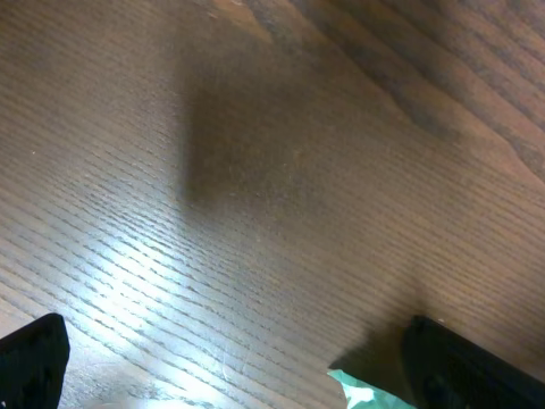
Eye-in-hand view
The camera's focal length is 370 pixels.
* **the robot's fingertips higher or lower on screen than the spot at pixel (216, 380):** higher
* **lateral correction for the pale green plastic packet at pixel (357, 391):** right
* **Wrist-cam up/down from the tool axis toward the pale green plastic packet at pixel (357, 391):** down
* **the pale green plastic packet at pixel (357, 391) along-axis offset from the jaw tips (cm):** 6
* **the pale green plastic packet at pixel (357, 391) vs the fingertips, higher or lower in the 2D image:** lower
